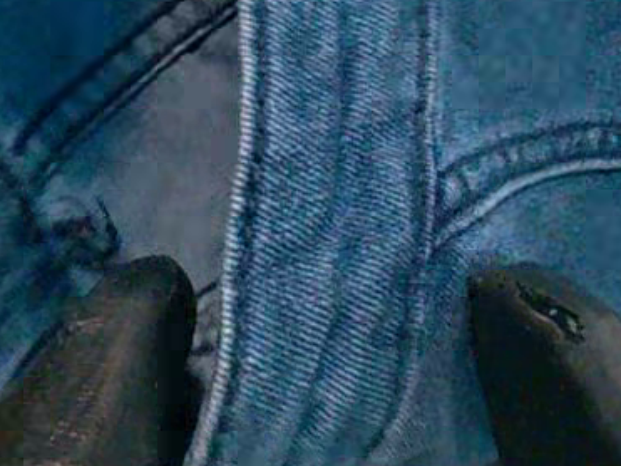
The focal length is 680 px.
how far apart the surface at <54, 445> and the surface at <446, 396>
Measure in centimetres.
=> 6.0 cm
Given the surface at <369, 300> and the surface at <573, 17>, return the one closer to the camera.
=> the surface at <369, 300>
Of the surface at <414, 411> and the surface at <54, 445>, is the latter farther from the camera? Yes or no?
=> no
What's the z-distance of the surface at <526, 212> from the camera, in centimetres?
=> 10.9 cm
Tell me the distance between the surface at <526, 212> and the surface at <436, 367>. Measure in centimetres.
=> 3.0 cm
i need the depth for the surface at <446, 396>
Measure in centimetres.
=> 10.1 cm
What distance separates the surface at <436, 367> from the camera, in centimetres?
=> 9.8 cm
